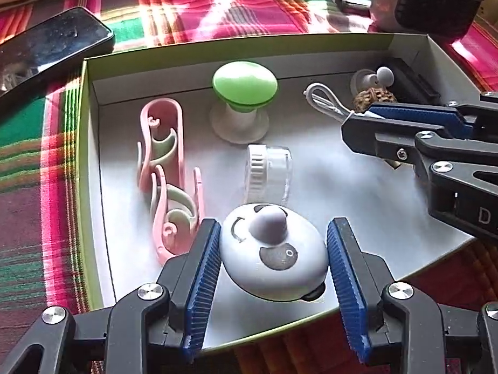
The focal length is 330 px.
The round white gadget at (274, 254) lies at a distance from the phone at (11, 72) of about 21 centimeters.
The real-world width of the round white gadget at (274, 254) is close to 4 centimeters.
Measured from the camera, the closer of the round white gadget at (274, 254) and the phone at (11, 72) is the round white gadget.
